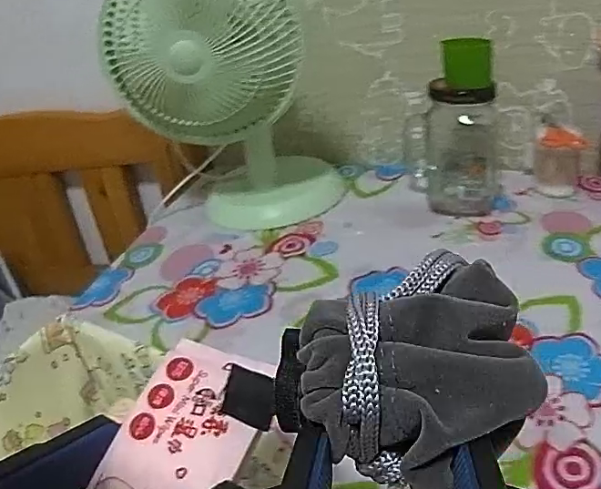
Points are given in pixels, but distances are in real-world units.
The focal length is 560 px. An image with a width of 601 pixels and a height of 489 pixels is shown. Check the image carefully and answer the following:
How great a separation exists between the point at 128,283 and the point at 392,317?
1.649 ft

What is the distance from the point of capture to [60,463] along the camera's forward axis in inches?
5.38

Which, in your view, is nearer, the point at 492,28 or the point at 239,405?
the point at 239,405

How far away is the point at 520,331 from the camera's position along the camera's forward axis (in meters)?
0.421

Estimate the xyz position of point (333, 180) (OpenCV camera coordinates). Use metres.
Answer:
(0.039, -0.077, 0.680)

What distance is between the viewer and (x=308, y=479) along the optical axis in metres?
0.099

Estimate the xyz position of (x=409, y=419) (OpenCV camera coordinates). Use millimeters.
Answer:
(22, 37, 112)

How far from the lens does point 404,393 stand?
0.372 feet

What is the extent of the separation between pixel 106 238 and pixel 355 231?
53.4 centimetres

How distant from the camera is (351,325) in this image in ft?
0.410

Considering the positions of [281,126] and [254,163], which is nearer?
[254,163]

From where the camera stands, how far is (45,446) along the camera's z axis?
136mm

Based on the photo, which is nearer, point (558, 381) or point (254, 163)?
point (558, 381)

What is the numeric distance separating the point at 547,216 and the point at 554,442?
319mm

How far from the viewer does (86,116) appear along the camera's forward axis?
835 millimetres

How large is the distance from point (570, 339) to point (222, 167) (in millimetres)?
561

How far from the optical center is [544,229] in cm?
55.1

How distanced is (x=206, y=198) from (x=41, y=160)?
0.395 metres

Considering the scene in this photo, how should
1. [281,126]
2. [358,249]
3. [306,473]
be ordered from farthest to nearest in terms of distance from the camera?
[281,126], [358,249], [306,473]

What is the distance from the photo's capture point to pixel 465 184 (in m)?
0.577

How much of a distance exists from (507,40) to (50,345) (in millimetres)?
586

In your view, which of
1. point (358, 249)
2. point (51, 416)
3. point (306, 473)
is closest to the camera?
point (306, 473)

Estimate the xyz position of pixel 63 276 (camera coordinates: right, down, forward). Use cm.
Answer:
(-46.9, 5.2, 103.5)
